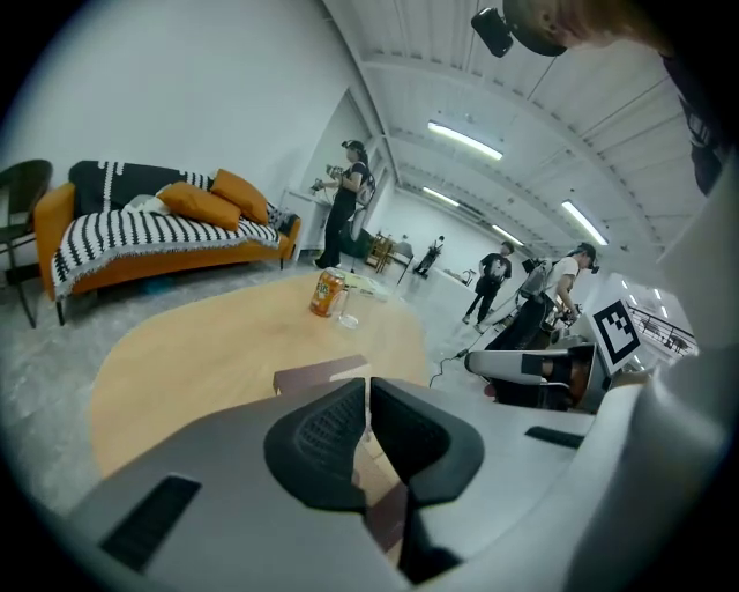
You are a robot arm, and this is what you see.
Give the pixel coordinates of a book.
column 319, row 372
Guess how far the spot at pixel column 382, row 170 is from the lens.
About 4.23 metres
Give an estimate of the distance between the spot at pixel column 268, row 250 and the spot at pixel column 443, row 285.
About 2.80 metres
